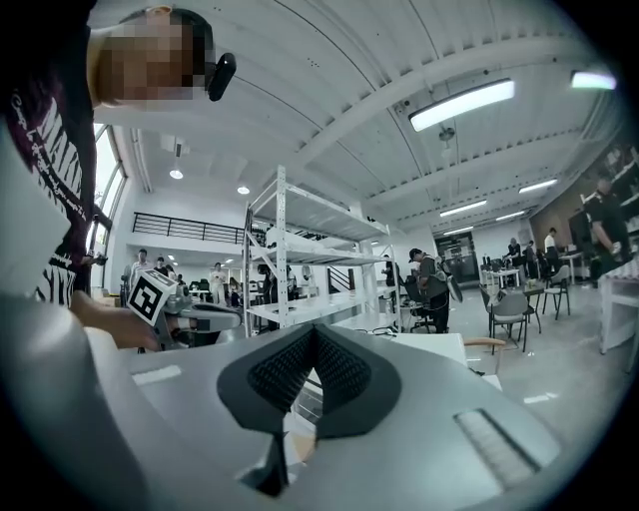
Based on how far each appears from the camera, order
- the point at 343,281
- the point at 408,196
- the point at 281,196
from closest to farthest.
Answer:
the point at 281,196
the point at 408,196
the point at 343,281

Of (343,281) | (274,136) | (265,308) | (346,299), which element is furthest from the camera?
(343,281)

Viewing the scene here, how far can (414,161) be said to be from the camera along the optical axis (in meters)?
2.02

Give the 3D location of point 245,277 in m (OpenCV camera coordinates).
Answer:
(-0.623, 0.222, 1.184)

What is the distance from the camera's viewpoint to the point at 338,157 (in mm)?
1998

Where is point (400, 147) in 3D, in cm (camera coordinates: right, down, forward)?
(117.3, -150.2, 175.5)

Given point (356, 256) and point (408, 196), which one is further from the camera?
point (408, 196)

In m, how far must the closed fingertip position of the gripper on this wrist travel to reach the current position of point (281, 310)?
0.73

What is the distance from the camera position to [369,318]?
1.98 metres

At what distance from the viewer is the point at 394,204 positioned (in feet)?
11.53

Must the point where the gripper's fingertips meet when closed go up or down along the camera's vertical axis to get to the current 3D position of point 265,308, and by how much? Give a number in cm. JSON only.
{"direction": "down", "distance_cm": 37.7}

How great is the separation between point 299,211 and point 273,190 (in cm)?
34.2

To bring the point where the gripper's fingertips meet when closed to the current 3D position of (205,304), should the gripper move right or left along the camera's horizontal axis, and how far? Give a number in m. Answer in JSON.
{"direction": "left", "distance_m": 0.214}

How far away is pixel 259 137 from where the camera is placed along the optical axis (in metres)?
1.49

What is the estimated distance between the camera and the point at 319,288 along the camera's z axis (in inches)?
182.12

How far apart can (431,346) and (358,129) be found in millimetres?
2132

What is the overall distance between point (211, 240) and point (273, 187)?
6.32m

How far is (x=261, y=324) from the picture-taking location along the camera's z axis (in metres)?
2.59

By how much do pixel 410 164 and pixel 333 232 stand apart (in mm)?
1803

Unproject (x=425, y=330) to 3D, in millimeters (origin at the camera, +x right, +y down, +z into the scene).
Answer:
(2020, 1505, 2313)

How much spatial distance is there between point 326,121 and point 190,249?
657.2cm

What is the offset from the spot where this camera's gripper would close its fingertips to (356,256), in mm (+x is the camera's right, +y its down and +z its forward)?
(362, -2, 1285)

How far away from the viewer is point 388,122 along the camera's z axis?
4.505ft

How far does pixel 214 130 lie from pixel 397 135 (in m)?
2.26

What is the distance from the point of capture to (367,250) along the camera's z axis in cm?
266.6

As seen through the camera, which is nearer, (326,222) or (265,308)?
(265,308)

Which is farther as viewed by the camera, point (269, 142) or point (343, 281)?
point (343, 281)
